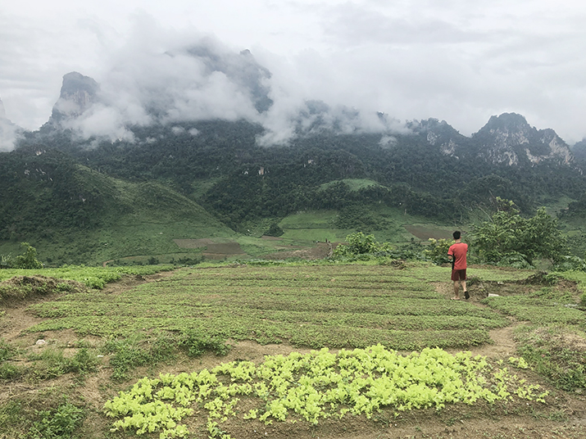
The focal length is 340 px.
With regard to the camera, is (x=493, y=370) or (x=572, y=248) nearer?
(x=493, y=370)

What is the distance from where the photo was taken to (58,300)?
11459 millimetres

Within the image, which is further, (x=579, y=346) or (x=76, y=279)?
(x=76, y=279)

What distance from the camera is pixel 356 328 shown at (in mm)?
8695

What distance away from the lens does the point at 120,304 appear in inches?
447

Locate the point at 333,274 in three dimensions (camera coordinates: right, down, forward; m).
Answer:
(2.04, 2.77, 16.98)

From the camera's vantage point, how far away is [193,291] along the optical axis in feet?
46.3

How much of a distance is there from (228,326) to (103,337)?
284 centimetres

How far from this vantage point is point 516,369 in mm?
6540

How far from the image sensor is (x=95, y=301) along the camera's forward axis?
11.7 m

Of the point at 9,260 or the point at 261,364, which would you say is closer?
the point at 261,364

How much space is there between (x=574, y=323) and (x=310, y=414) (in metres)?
7.86

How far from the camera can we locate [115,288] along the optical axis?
1483 cm

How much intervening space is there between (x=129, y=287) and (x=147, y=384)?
33.8ft

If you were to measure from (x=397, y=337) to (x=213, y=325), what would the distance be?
457 cm

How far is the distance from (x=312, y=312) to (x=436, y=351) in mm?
4185

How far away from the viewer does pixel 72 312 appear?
9933 millimetres

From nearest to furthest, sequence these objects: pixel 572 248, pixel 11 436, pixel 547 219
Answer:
pixel 11 436 → pixel 547 219 → pixel 572 248

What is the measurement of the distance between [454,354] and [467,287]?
6.70 metres

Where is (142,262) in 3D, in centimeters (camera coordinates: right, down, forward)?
(-2801, 808, 6429)

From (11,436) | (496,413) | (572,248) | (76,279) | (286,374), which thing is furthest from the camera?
(572,248)

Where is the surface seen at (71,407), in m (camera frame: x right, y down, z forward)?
(-3.31, 2.82, 5.19)

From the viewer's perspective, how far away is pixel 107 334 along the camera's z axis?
8.22 metres
